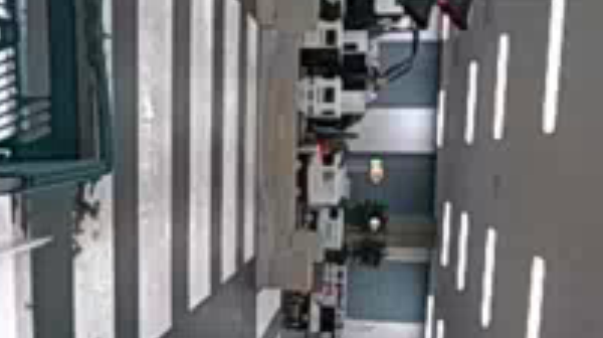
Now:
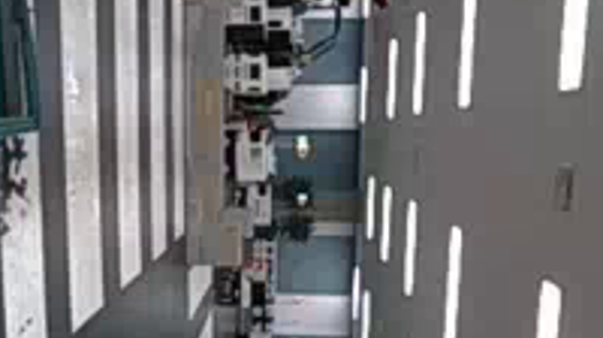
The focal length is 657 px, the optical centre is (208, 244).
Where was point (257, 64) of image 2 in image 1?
[331, 88]
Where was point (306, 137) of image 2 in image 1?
[380, 161]
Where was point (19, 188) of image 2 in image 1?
[92, 210]
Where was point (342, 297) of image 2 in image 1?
[414, 324]
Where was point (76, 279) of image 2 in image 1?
[145, 302]
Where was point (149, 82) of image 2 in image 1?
[222, 106]
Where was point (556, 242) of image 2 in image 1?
out of view
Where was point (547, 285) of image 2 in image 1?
out of view
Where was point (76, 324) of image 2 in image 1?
out of view
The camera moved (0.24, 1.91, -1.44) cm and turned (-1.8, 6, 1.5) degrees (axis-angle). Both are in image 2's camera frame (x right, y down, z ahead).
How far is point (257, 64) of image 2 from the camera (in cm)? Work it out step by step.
Same point in image 1: (331, 88)
Lens distortion: small
Corrected for the turn = (331, 88) rotated by (1.8, -6, -1.5) degrees = (257, 66)
Disparity in y = 66 - 64 = 2 px, too small to triangulate
Estimated depth ≈ 919.5 cm
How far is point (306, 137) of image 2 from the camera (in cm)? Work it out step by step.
Same point in image 1: (380, 161)
Lens distortion: small
Corrected for the turn = (380, 161) rotated by (1.8, -6, -1.5) degrees = (306, 138)
Disparity in y = 138 - 137 = 1 px, too small to triangulate
Estimated depth ≈ 1171.0 cm
